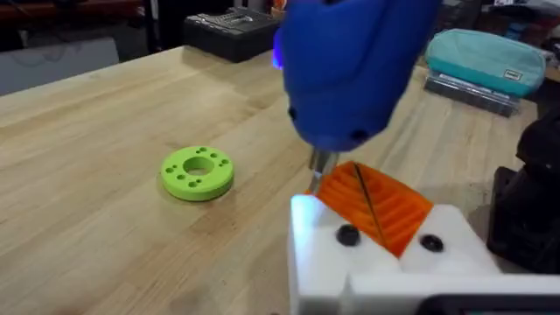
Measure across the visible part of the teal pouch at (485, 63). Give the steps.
Actual size ≈ 11.7 cm
Edges: (479, 84), (494, 35)
Size in pixels = √((494 − 479)² + (84 − 35)²) = 51 px
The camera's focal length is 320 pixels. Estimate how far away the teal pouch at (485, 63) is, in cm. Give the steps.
Depth = focal length × actual size ÷ size in pixels = 320 × 11.7 ÷ 51 = 73.4 cm
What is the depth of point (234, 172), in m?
0.429
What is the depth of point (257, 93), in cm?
62.3
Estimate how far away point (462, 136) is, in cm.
59.3
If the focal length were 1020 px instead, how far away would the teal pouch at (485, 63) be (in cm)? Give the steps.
Depth = focal length × actual size ÷ size in pixels = 1020 × 11.7 ÷ 51 = 234.0 cm
